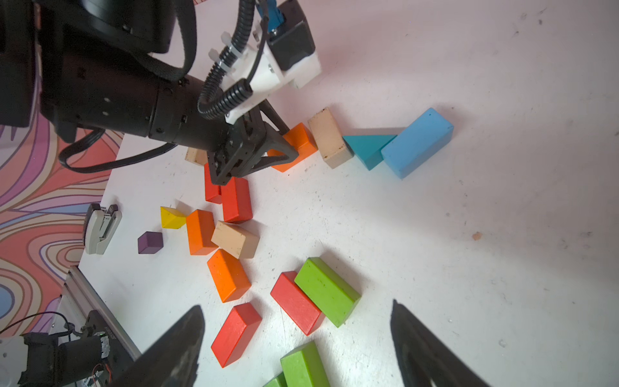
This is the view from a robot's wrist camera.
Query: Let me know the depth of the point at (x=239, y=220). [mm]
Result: 314 millimeters
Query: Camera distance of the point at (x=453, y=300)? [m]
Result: 0.193 meters
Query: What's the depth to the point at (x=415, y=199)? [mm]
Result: 225 millimeters
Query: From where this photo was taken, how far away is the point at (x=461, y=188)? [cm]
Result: 20.8 centimeters
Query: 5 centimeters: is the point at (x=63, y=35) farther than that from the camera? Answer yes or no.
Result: yes
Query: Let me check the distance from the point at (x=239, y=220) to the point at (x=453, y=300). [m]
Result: 0.260 meters
